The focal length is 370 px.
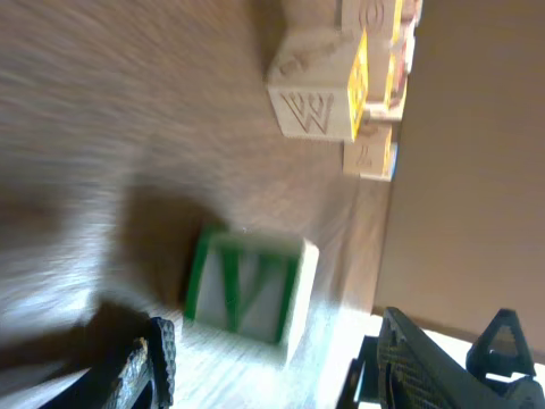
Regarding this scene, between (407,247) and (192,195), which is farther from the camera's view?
(407,247)

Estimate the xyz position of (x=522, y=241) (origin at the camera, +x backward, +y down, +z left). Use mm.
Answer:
(-739, 73, -495)

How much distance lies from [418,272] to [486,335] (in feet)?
1.399

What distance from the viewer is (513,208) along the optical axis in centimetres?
72.6

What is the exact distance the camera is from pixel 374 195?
510mm

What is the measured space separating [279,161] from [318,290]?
0.146 metres

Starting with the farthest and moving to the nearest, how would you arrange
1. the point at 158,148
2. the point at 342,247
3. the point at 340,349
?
the point at 340,349 → the point at 342,247 → the point at 158,148

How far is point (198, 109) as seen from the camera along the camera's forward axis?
0.101 meters

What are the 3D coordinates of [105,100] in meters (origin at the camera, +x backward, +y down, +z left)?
(-0.071, -0.020, 0.033)

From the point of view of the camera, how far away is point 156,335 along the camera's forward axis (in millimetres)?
78

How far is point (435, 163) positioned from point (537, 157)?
0.564 feet

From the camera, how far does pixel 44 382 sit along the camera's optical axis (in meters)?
0.068

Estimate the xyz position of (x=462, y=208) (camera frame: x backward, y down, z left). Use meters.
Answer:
(-0.764, 0.008, -0.389)

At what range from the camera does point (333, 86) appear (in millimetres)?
127

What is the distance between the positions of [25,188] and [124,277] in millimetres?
32

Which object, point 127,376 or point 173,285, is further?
point 173,285

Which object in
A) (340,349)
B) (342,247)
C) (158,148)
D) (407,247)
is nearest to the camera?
(158,148)

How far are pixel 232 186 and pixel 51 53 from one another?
2.85 inches

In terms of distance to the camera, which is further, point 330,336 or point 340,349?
point 340,349

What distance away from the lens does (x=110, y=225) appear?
0.078 metres

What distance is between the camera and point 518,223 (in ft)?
2.401

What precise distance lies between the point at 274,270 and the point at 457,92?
743 mm

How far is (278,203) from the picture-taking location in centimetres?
17.0
